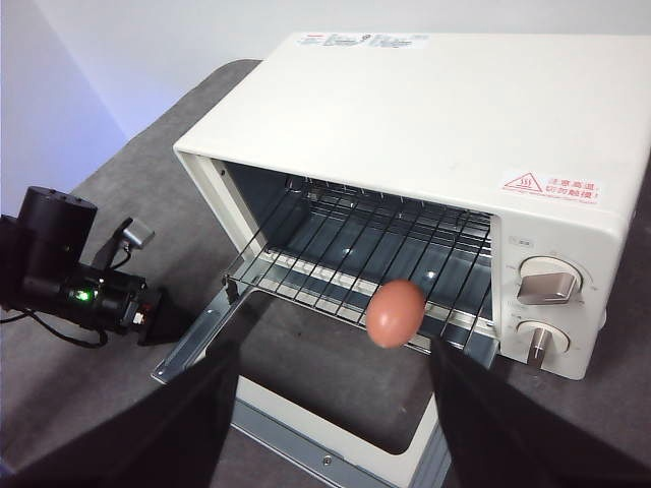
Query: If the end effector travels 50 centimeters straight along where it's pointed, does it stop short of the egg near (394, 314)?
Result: No
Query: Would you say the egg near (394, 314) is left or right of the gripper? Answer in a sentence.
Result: The side of the gripper that the egg near (394, 314) is on is the right.
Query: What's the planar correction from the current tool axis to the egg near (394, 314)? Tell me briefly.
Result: Move 4.8 centimeters to the right and 11.3 centimeters down.
